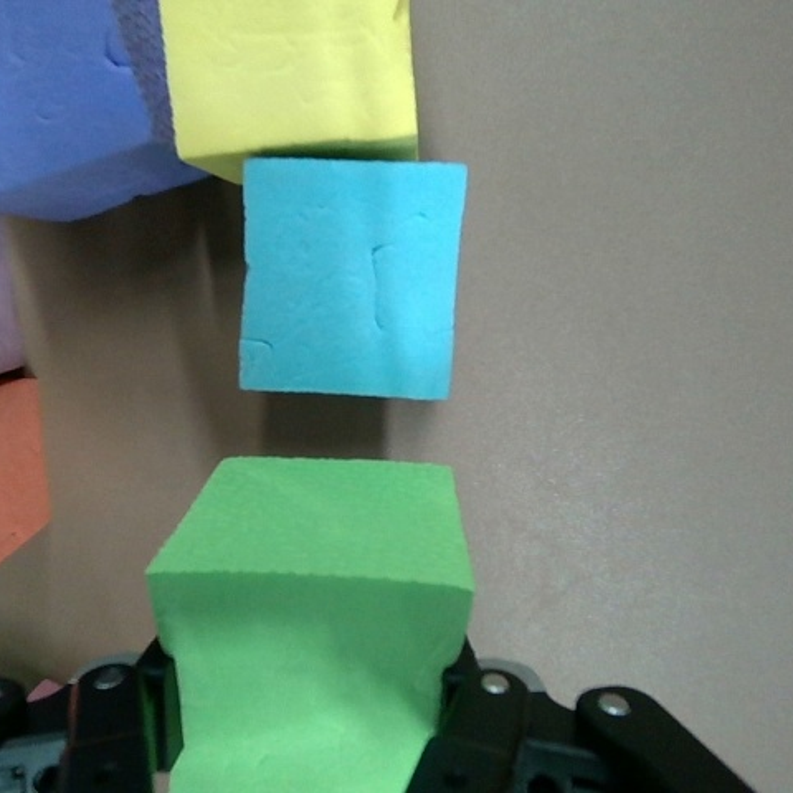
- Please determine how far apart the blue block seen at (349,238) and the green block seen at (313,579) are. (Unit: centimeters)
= 8.9
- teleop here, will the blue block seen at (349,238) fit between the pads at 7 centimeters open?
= Yep
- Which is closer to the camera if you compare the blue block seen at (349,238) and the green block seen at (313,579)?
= green block
